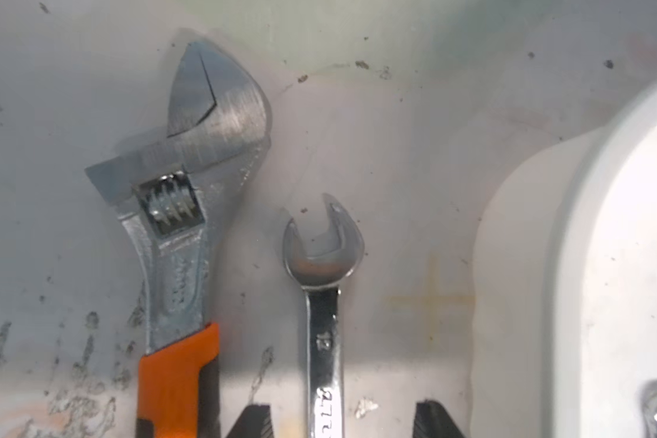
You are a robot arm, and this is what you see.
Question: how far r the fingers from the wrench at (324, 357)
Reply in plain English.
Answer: Distance from the claw tips to the wrench at (324, 357) is estimated at 0.04 m.

